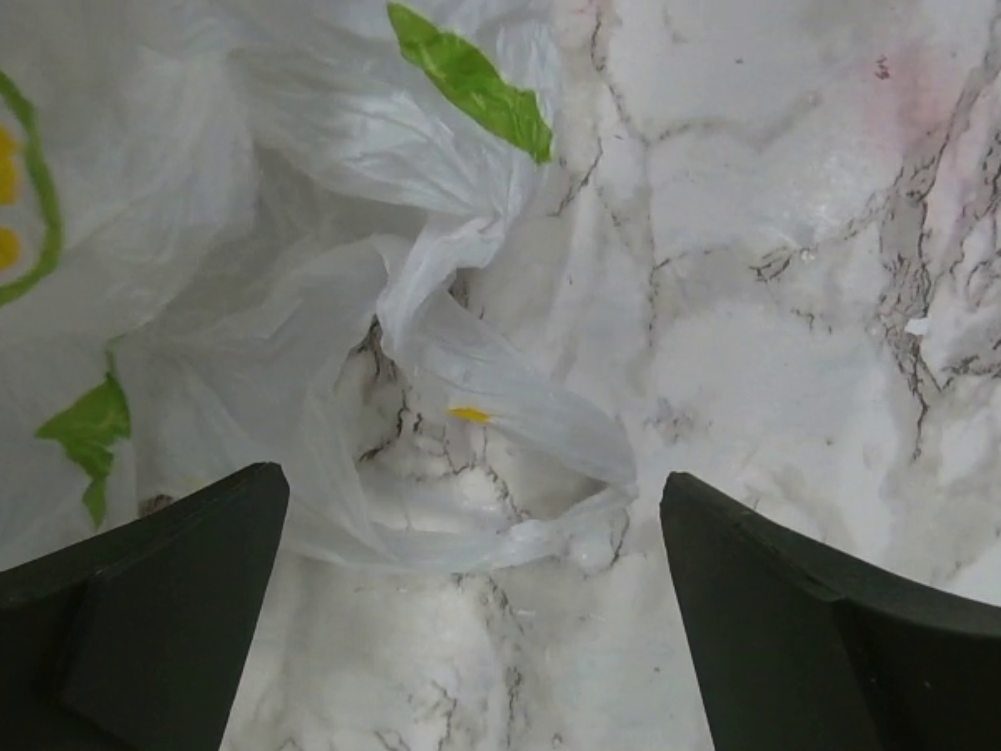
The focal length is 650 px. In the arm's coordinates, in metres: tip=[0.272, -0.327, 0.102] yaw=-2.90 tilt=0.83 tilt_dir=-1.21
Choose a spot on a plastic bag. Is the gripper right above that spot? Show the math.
Plastic bag: at (273, 217)
Where the gripper would land: (508, 447)
Offset right in the picture ≈ -0.073 m
Offset up in the picture ≈ 0.078 m
Picture right, in the arm's axes = (cos(yaw), sin(yaw)) = (cos(-2.90), sin(-2.90)) = (-0.971, -0.239)
Picture up, in the arm's axes = (-sin(yaw), cos(yaw)) = (0.239, -0.971)
Move = offset right * picture right + offset up * picture up = -0.073 * (-0.971, -0.239) + 0.078 * (0.239, -0.971) = (0.090, -0.058) m
Target = tip + move = (0.272, -0.327) + (0.090, -0.058) = (0.362, -0.385) m
Length of the move = sqrt(0.090^2 + (-0.058)^2) = 0.107 m
Lined up (within 0.02 m)? 0.107 >= 0.02, so no
